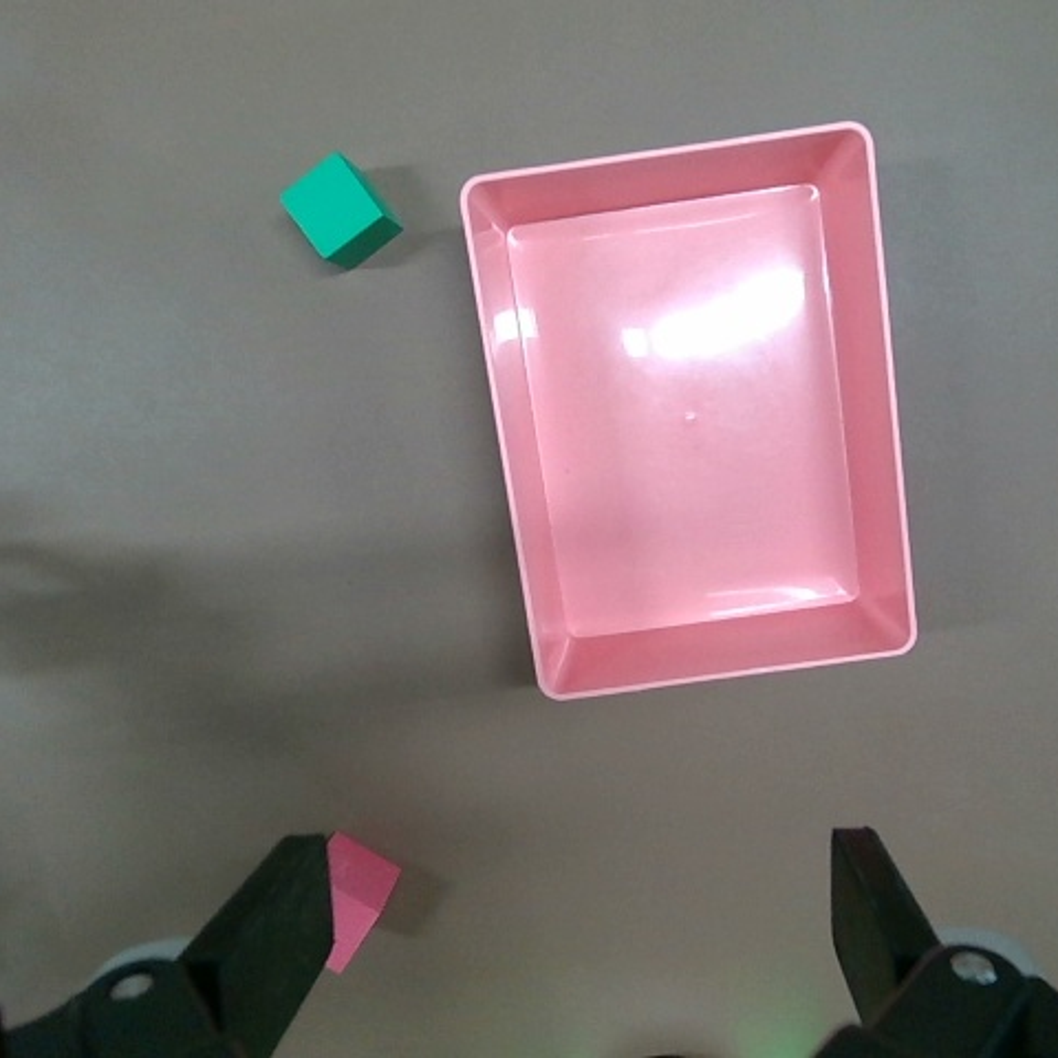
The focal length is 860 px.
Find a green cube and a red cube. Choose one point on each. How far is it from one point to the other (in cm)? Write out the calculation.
Green cube: pixel (338, 210), depth ≈ 54.0 cm
Red cube: pixel (362, 889), depth ≈ 63.8 cm
Difference in the image plane ≈ 47.4 cm
Depth difference = 63.8 − 54.0 = 9.8 cm
Straight-line distance = √(difference in the image plane² + depth difference²) = √(47.4² + 9.8²) = 48.4 cm
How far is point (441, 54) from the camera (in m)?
0.569
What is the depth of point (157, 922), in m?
0.679
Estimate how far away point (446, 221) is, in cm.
58.8
